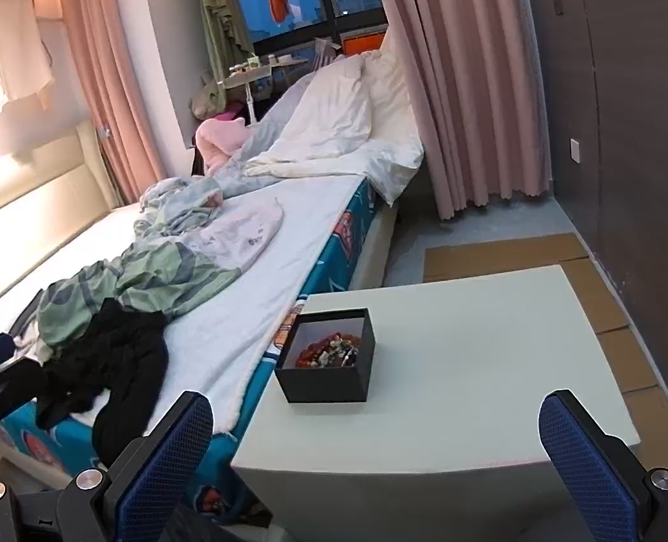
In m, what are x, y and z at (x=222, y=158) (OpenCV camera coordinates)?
(-0.631, -0.624, 2.088)

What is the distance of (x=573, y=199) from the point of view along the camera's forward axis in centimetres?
150.1

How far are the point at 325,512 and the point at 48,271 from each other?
6.429 ft

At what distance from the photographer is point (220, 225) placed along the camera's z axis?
48.92 inches

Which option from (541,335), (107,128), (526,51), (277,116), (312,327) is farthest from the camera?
(107,128)

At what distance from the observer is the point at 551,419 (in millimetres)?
95

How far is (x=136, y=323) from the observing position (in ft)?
2.299

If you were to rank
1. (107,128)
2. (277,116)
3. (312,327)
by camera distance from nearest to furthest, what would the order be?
(312,327)
(277,116)
(107,128)

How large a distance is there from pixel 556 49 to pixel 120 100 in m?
2.425

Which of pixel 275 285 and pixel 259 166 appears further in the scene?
pixel 259 166

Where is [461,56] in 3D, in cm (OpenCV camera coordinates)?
(55.0, -97.8, 153.5)

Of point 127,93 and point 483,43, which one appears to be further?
point 127,93

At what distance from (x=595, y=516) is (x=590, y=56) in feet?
4.625

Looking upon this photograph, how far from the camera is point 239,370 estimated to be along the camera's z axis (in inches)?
22.52

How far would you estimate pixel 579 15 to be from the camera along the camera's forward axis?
93.8 cm

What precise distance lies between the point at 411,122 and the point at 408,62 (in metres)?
0.311

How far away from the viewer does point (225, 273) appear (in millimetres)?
876

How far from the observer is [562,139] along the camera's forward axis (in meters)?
1.502

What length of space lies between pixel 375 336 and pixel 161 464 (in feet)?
1.633

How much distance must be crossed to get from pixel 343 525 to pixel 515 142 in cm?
183.8

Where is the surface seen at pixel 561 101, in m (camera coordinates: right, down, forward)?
(0.970, -0.756, 1.405)

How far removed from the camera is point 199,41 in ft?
7.733

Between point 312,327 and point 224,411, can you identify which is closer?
point 224,411
